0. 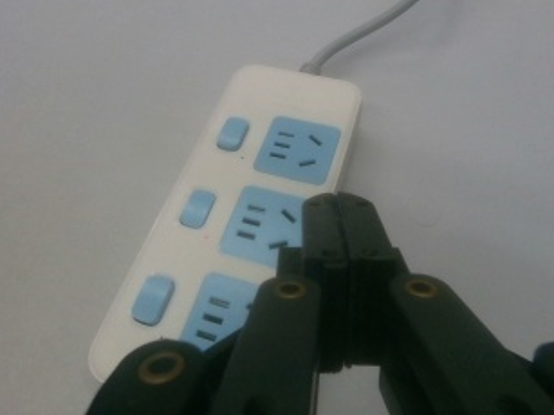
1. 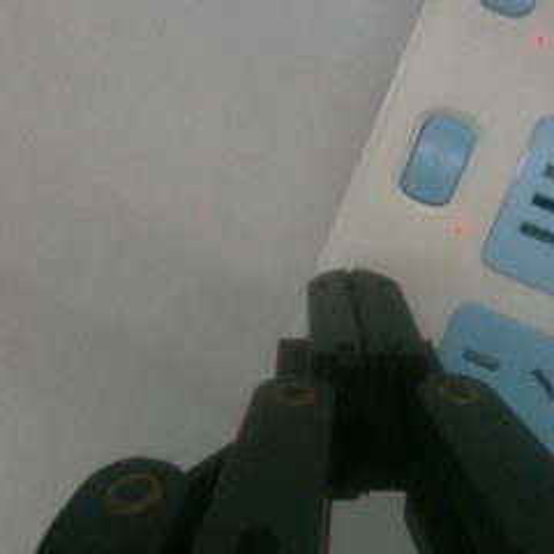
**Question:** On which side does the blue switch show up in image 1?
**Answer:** right

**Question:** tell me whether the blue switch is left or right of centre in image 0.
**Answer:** left

